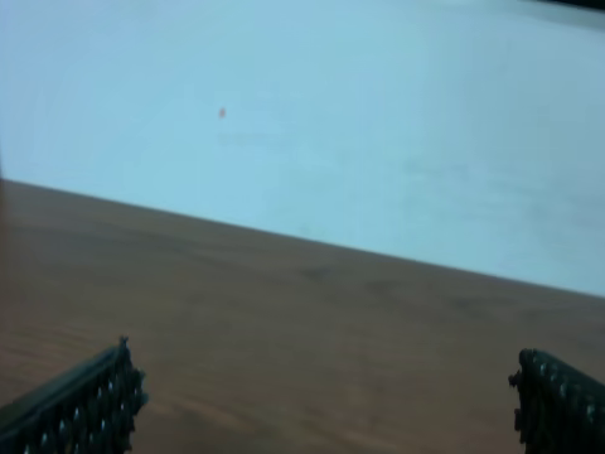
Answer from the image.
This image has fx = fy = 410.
What distance separates point (444, 325) from the camera (centimetres)? 47.1 centimeters.
What distance separates point (131, 97) from the camera (centimetres)? 57.2 centimeters.
What distance separates point (311, 71) from the camera (centimetres)? 52.4 centimeters.
What distance separates point (444, 400) from the camera (centimetres)? 36.6 centimeters.
What distance separates point (96, 40) from the camera (centimetres)? 55.1 centimeters.
What distance separates point (334, 327) from the camera (centimetres)? 44.5 centimeters.
